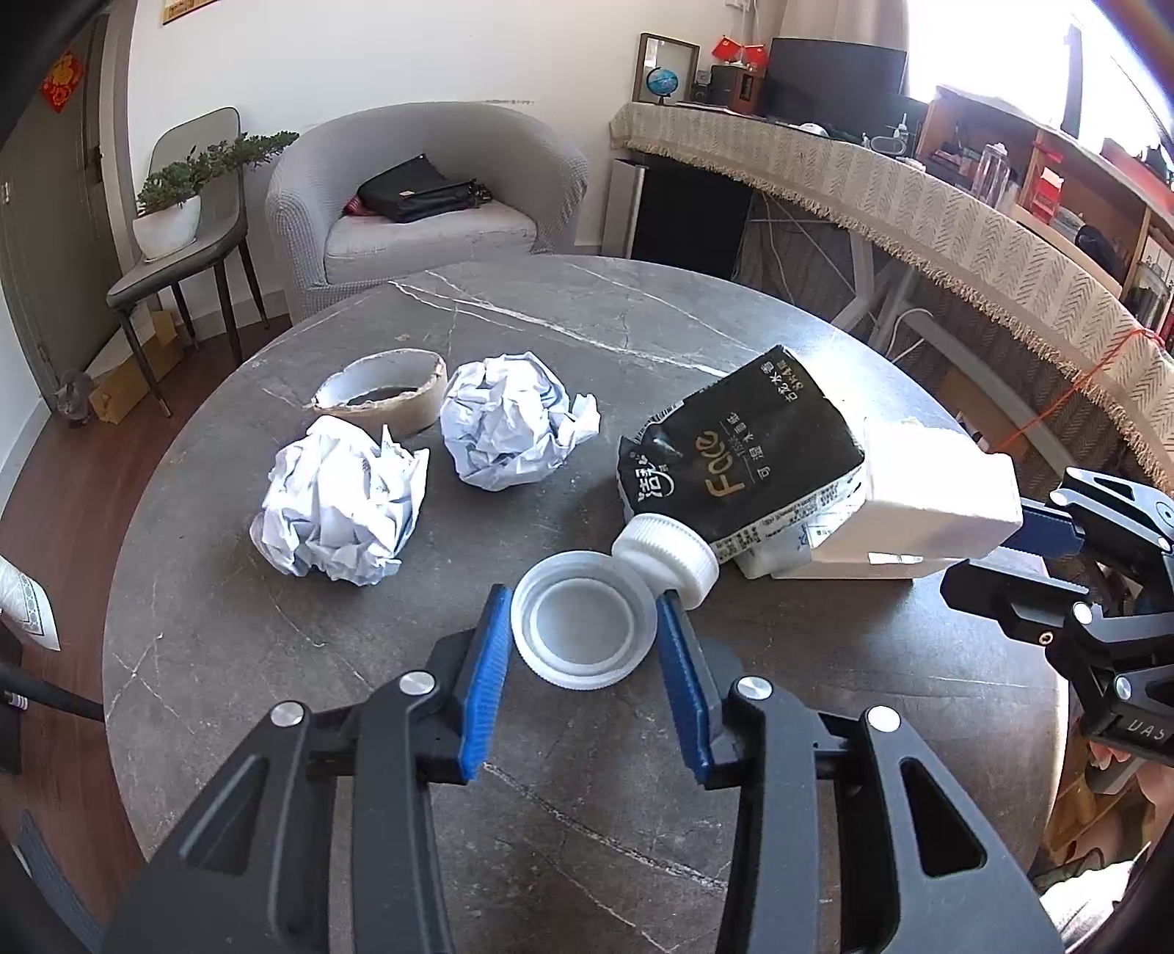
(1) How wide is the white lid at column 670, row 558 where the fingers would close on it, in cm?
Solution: Around 1.9 cm
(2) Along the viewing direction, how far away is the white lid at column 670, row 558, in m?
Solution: Around 0.115 m
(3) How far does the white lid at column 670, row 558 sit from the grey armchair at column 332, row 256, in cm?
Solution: Around 96.2 cm
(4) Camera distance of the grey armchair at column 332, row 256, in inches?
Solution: Around 29.1 in
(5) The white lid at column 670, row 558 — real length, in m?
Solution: Around 0.029 m
